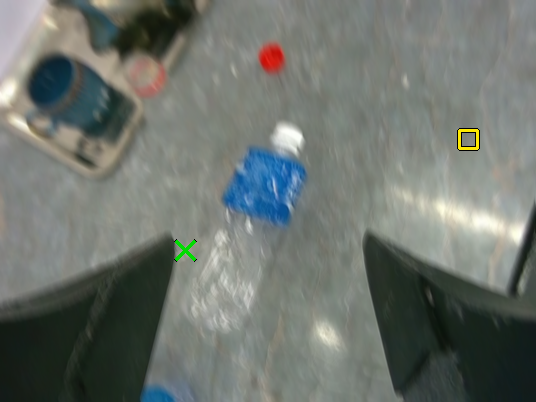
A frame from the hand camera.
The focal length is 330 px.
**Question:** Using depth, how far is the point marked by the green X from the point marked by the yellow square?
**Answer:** 324mm

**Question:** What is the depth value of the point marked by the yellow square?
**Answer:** 328mm

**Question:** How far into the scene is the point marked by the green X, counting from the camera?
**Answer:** 376mm

